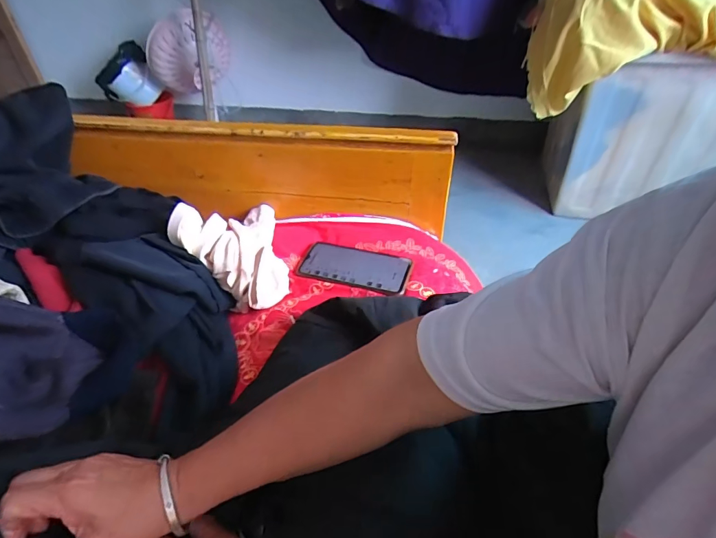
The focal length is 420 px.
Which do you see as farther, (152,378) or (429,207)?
(429,207)

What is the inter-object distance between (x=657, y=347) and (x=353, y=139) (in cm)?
47.1

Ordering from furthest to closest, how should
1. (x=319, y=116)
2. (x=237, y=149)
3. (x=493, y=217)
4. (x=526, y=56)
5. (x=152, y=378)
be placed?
1. (x=319, y=116)
2. (x=493, y=217)
3. (x=526, y=56)
4. (x=237, y=149)
5. (x=152, y=378)

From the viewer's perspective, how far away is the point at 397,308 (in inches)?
18.89

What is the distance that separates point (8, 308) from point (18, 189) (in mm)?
207

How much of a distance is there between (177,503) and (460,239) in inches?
53.43

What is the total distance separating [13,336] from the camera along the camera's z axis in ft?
1.44

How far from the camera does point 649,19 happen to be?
1.14m

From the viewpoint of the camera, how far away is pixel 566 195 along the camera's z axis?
1.58m

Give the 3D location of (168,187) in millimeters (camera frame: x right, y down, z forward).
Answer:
(-323, -138, 707)

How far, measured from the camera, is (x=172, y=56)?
175.1cm

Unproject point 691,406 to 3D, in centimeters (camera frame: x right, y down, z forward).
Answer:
(16.9, 7.0, 21.1)

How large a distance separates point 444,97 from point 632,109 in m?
0.84

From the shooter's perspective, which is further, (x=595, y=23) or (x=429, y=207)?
(x=595, y=23)

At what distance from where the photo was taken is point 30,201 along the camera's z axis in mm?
569

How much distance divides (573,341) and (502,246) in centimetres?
132.5

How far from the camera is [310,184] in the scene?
0.66 metres

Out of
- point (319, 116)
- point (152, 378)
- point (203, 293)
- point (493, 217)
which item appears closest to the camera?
point (152, 378)

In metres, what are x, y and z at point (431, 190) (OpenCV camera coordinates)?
(0.112, -0.119, 0.635)

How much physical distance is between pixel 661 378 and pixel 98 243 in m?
0.61

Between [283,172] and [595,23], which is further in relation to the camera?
[595,23]

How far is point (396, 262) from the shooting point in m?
0.61

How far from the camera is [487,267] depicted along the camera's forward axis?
1457mm
